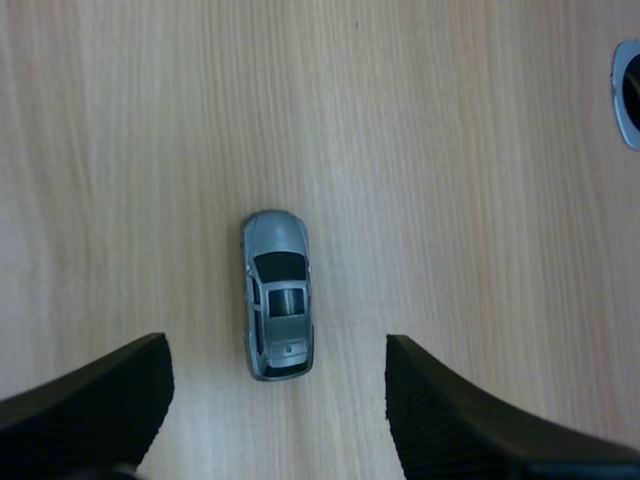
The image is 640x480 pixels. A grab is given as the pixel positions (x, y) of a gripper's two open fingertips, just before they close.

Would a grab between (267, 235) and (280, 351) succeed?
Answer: No

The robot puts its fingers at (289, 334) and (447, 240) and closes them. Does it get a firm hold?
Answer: No

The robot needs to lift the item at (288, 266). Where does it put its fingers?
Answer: [[213, 295], [328, 291]]

